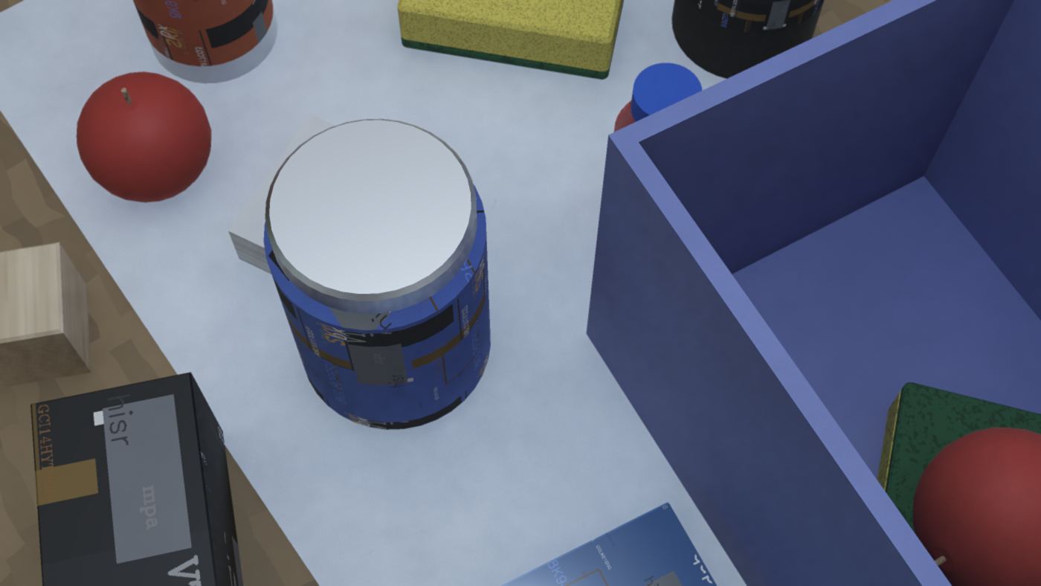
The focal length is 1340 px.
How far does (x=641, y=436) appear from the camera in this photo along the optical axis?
0.616m

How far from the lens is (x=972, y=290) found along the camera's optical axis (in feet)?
2.125

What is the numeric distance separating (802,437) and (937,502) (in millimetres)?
98

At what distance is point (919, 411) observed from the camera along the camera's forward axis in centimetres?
58.7

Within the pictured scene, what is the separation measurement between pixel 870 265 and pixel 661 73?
0.502 ft

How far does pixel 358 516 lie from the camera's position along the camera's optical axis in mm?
599

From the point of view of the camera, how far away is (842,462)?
43.2 cm

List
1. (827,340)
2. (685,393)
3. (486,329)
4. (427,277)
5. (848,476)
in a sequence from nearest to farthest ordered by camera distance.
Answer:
1. (848,476)
2. (427,277)
3. (685,393)
4. (486,329)
5. (827,340)

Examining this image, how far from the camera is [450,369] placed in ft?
1.891

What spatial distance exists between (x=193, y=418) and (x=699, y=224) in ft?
0.745

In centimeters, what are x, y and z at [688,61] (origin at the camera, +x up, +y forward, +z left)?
(12.3, 71.2, -8.9)

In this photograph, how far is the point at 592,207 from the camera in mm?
671

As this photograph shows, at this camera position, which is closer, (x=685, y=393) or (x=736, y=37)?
(x=685, y=393)

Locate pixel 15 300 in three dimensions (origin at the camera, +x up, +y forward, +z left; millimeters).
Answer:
(-3, 596, 224)

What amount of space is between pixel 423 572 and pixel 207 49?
28.6cm

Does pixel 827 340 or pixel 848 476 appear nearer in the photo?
pixel 848 476

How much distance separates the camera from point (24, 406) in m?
0.623
